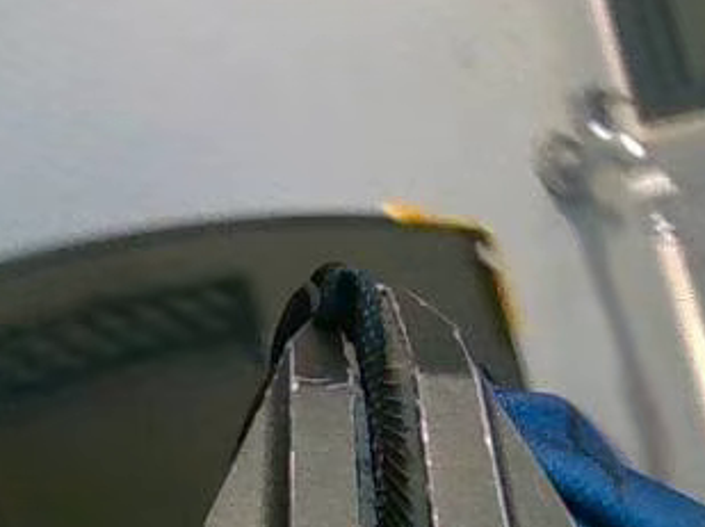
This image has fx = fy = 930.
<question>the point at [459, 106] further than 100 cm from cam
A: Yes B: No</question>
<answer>B</answer>
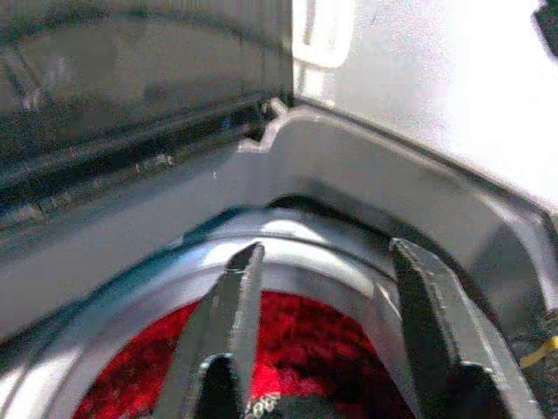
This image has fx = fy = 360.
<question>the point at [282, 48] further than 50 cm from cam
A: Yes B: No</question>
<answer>B</answer>
